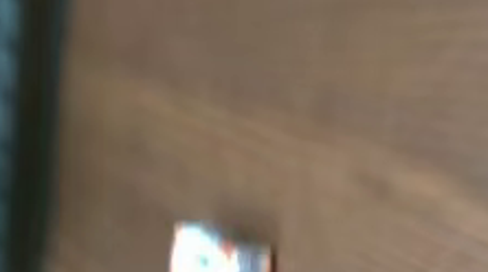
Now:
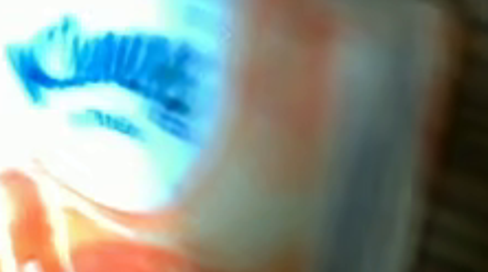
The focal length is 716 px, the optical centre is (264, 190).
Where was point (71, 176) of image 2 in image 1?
out of view
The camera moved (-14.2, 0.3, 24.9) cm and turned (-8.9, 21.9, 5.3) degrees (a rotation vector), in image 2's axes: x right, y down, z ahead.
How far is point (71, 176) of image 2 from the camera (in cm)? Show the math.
Same point in image 1: out of view, so can't triangulate
Estimated depth ≈ 7.4 cm
